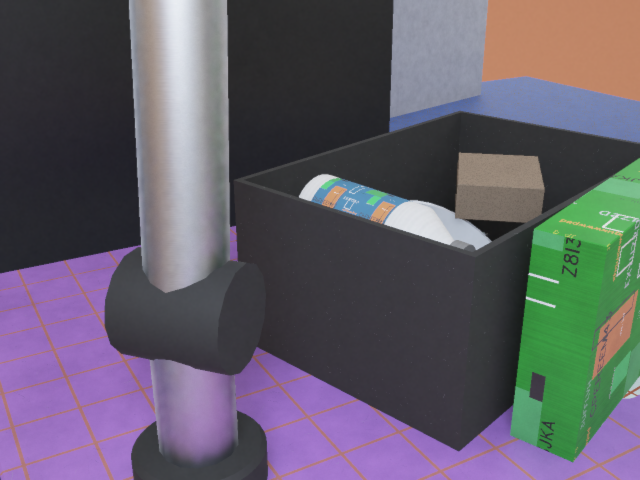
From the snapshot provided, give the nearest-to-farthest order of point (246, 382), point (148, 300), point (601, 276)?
1. point (148, 300)
2. point (601, 276)
3. point (246, 382)

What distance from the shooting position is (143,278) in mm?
481

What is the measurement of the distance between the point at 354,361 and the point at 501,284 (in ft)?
0.499

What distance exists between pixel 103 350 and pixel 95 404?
92 millimetres

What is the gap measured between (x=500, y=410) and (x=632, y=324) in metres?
0.131

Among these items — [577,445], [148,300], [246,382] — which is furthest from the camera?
[246,382]

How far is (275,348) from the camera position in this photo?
28.36 inches

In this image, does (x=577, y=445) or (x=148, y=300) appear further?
(x=577, y=445)

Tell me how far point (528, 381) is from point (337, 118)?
33.80 inches

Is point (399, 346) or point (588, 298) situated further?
point (399, 346)

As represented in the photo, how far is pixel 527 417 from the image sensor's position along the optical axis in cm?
59.3

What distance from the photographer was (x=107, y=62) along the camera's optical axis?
3.692 feet

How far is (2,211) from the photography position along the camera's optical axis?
3.684 feet

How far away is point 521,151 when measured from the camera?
0.895m

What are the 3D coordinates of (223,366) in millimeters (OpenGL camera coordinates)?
(-62, -81, -474)

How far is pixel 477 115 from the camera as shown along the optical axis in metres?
0.922

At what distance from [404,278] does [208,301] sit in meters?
0.178

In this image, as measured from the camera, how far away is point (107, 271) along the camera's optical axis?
0.906 meters

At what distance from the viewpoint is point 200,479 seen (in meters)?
0.513

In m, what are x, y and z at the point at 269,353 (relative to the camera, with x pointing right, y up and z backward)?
(-0.050, -0.112, -0.730)

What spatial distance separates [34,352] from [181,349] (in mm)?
327

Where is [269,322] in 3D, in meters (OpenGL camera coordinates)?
(-0.049, -0.079, -0.715)
